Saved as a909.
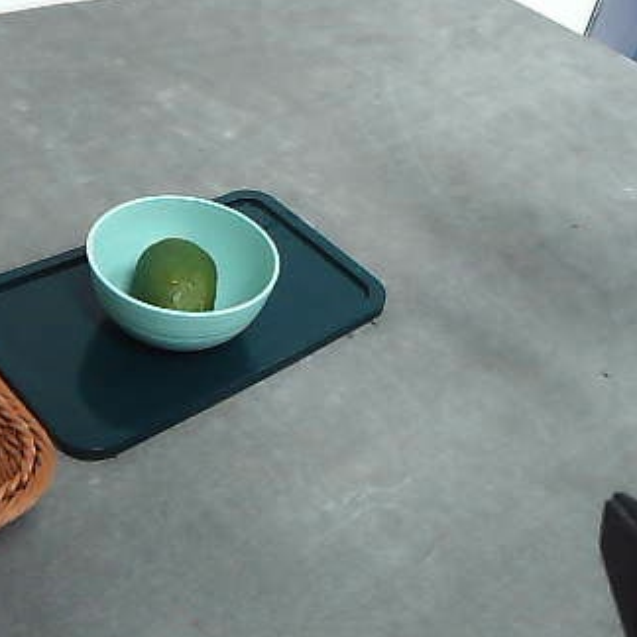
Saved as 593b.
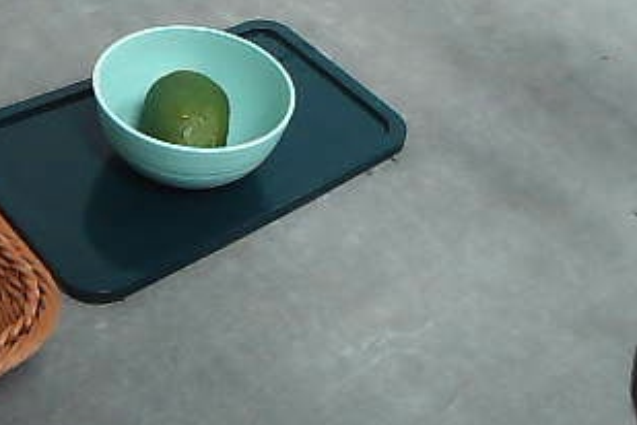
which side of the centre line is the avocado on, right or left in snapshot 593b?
Left
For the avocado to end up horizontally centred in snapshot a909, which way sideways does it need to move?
Right
